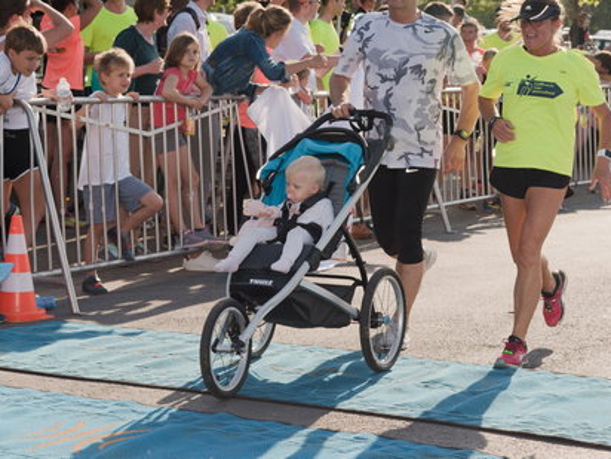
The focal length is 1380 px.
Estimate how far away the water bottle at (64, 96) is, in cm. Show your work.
Opposite edges: (62, 77), (64, 112)
Actual size ≈ 23.5 cm
Size in pixels = √((64 - 62)² + (112 - 77)²) = 35 px
Distance = focal length · actual size / size in pixels = 1380 · 23.5 / 35 = 926.6 cm
